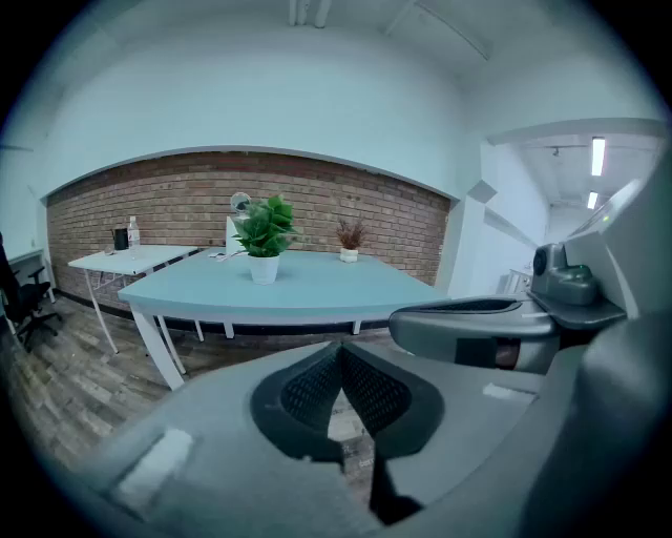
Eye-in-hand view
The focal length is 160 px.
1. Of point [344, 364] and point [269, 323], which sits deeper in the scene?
point [269, 323]
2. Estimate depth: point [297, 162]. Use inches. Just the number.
36.9
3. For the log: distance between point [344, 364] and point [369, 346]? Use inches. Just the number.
0.8
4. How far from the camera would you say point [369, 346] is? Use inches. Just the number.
3.8
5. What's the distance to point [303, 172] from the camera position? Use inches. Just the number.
38.1
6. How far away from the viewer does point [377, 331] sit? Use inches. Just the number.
57.1
